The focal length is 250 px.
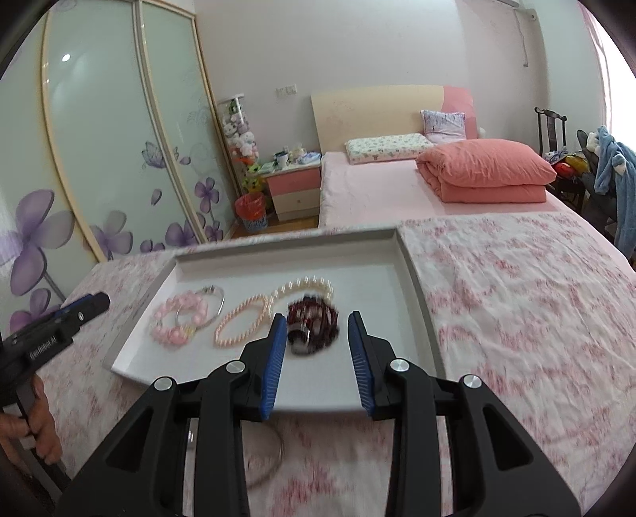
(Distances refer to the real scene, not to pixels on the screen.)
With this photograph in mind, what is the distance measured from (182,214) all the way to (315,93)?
146.8 cm

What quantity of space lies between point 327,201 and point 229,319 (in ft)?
3.48

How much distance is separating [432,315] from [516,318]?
0.11 metres

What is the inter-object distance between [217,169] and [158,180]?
30.50 inches

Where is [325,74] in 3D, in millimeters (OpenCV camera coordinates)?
(69, -1564, 1666)

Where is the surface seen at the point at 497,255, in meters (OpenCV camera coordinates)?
(0.230, -0.003, 0.253)

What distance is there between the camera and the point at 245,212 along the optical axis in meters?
1.96

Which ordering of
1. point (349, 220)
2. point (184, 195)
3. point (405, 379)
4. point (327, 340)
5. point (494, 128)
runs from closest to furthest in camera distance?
point (405, 379) < point (327, 340) < point (349, 220) < point (184, 195) < point (494, 128)

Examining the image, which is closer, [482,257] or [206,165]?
[482,257]

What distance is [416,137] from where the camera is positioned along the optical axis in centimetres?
169.8

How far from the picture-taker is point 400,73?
5.227 ft

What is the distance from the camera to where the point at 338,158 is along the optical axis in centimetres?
182.4

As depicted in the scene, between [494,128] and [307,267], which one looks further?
[494,128]

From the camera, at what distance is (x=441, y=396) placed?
0.209ft

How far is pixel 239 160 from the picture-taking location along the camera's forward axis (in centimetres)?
197.1

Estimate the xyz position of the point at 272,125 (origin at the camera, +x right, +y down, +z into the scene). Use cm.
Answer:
(-40.9, -119.0, 195.0)

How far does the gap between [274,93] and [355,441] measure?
90.79 inches

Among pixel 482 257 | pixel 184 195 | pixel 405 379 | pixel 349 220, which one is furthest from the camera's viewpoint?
pixel 184 195

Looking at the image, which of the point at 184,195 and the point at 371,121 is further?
the point at 371,121

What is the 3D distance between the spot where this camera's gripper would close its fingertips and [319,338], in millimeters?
81

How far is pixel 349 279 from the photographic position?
27.3cm

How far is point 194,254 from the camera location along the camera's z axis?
334mm

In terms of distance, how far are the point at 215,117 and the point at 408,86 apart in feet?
5.69

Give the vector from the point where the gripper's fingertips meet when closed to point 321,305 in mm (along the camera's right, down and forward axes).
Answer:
(3, 7, 98)

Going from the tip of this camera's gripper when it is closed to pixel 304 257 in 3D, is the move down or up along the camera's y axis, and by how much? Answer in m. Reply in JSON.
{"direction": "up", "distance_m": 0.037}

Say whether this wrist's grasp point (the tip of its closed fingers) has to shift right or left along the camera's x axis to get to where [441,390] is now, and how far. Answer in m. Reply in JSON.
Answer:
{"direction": "right", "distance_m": 0.041}

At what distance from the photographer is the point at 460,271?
9.72 inches
